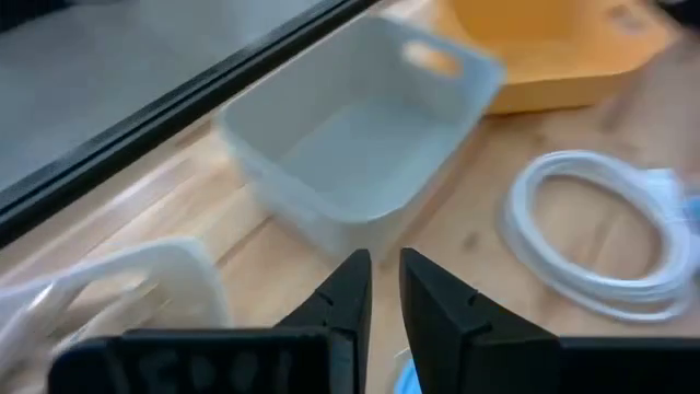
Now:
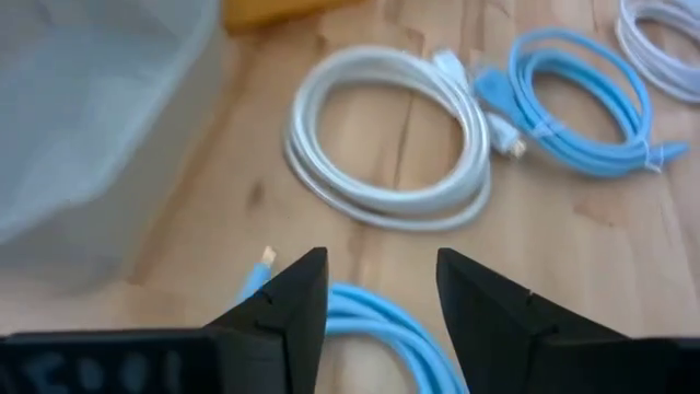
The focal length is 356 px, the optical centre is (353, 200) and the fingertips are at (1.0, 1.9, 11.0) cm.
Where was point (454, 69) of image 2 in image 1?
[667, 185]
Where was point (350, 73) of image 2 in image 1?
[564, 169]
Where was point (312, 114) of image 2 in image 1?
[528, 193]
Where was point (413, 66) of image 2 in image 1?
[626, 175]
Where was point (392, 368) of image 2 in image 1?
out of view
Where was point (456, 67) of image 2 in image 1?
[671, 185]
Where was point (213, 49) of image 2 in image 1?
[473, 133]
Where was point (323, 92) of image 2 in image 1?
[539, 178]
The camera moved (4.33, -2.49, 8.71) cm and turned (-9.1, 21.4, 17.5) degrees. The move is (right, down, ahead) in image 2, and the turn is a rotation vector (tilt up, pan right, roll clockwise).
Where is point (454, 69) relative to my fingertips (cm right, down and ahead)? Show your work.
In image 1: (667, 185)
Lens distortion: small, but the point shifts too little to triangulate reliably
Depth ≈ 28.4 cm
Right of the camera ≈ 8.2 cm
Down from the camera ≈ -10.5 cm
Offset = (right, down, depth) − fingertips = (8.2, -10.5, 28.4) − (1.0, 1.9, 11.0) = (7.2, -12.4, 17.4) cm
Would closing now pinch that exact spot? no
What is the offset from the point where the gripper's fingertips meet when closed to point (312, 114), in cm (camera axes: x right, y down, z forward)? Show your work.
In image 1: (528, 193)
Lens distortion: small
With the camera's turn undone = (528, 193) rotated by (9.1, -21.4, -17.5) degrees = (369, 110)
Shift in x = 369 − 312 = 57 px
Pixels from centre = 369 − 353 = 16 px
Depth = (focal length × move right − pixels from centre × move ahead) / shift = (356 × 4.33 − 16 × 8.71) / 57 = (1541.48 − 139.36) / 57 = 1402.12 / 57 = 24.6 cm
Right of the camera = (x − centre x) × depth / focal length = (312 − 353) × 24.6 / 356 = -2.8 cm
Down from the camera = (y − centre y) × depth / focal length = (114 − 200) × 24.6 / 356 = -5.9 cm
Offset = (right, down, depth) − fingertips = (-2.8, -5.9, 24.6) − (1.0, 1.9, 11.0) = (-3.8, -7.8, 13.6) cm
Would closing now pinch that exact spot? no
